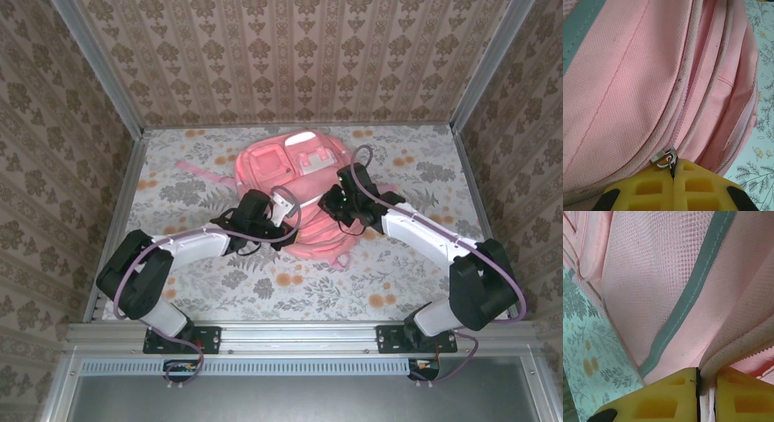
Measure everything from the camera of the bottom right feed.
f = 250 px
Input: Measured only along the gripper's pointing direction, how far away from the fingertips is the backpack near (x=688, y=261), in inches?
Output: 2.1 inches
